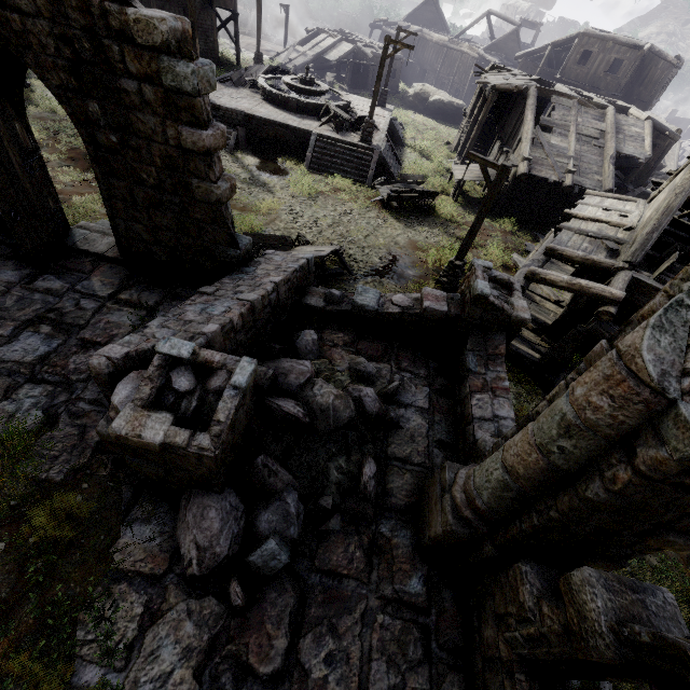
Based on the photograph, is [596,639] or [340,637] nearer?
[596,639]

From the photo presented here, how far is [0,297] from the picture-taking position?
24.0ft

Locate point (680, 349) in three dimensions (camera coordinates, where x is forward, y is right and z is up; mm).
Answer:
(2670, 2599, -38)

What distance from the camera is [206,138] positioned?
6.34 m

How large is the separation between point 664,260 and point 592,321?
15.5ft

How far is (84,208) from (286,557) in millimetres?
15096

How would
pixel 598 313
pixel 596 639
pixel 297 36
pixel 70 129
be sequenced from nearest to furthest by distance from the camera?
pixel 596 639, pixel 598 313, pixel 70 129, pixel 297 36

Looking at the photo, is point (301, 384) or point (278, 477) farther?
point (301, 384)

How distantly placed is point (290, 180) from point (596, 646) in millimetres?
19217

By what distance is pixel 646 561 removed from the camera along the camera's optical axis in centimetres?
727

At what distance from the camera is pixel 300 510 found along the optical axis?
17.5ft

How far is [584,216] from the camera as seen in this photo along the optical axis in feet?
46.7

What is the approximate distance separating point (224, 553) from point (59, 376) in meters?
4.52

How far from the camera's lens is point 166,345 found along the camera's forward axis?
4.70m

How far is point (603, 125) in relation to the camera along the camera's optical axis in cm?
2000

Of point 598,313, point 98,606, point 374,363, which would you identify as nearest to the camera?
point 98,606

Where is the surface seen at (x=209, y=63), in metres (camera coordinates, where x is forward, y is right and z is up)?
(6.03, -2.36, 4.93)

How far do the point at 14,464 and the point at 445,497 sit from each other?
21.3 ft

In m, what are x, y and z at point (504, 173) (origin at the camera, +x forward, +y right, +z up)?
(11.03, 5.08, 5.50)

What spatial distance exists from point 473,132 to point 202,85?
72.3ft

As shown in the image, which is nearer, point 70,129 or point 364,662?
point 364,662

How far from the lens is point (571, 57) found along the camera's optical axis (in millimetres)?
27328

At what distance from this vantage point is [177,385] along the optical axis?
15.0 feet
